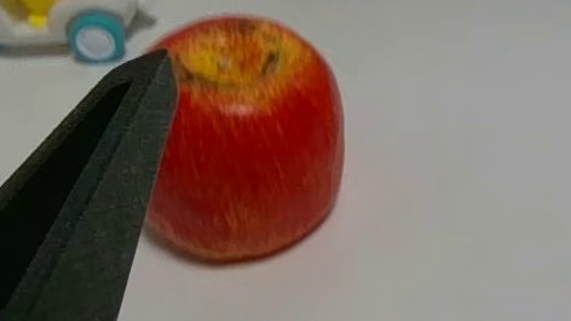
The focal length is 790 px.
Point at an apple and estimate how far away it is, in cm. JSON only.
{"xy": [246, 132], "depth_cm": 25.4}
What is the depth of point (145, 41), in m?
0.41
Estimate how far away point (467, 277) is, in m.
0.28
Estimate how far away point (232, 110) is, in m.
0.25
